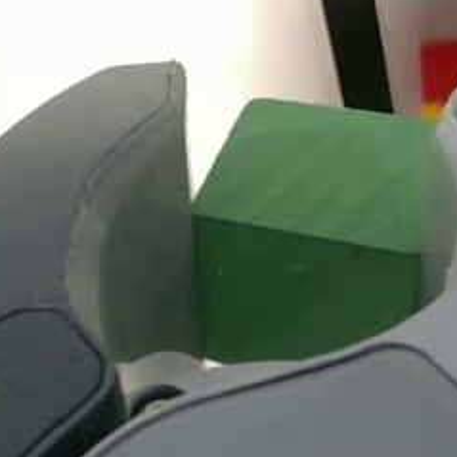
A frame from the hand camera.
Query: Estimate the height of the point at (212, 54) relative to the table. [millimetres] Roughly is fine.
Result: 0
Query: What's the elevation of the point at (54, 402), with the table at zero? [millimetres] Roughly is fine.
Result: 205
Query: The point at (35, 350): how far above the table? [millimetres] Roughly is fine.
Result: 200
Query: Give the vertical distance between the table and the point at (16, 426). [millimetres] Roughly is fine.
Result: 208
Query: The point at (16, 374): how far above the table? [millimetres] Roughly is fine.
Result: 203
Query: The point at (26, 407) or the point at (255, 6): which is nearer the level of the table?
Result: point at (255, 6)
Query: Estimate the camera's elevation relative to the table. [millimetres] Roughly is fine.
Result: 242
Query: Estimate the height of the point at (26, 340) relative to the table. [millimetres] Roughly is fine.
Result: 199
